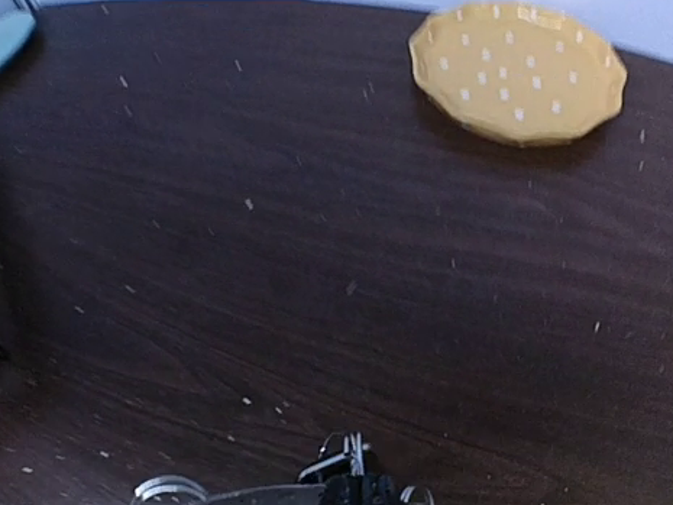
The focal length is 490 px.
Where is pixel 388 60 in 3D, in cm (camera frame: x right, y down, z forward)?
(4.9, -18.1, 43.8)

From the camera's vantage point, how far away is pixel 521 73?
0.391 m

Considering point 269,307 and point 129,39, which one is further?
point 129,39

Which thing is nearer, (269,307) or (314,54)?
(269,307)

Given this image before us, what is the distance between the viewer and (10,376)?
1.062ft

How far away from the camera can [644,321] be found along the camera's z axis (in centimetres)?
28.2

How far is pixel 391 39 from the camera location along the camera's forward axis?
17.86 inches

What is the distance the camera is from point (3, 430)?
0.302 metres

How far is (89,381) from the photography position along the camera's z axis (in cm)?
31.6

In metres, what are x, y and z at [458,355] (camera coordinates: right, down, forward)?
(0.075, 0.064, 0.294)

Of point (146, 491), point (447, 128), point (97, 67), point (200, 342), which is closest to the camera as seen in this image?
point (146, 491)

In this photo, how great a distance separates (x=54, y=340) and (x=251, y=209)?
0.617ft

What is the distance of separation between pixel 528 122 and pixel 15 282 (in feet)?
1.486

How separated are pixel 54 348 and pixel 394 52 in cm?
39.6

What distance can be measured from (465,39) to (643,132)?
0.184 m

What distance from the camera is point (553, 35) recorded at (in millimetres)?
407

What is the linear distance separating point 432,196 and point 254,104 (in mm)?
189

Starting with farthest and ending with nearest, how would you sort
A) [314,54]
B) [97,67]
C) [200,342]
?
1. [97,67]
2. [314,54]
3. [200,342]

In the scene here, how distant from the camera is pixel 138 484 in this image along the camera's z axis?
0.276 m

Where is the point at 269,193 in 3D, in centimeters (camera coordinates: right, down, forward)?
(-5.1, -4.6, 37.6)

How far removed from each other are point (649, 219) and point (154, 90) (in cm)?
47.2

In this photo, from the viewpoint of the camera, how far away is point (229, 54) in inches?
18.82

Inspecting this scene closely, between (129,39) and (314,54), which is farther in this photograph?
(129,39)
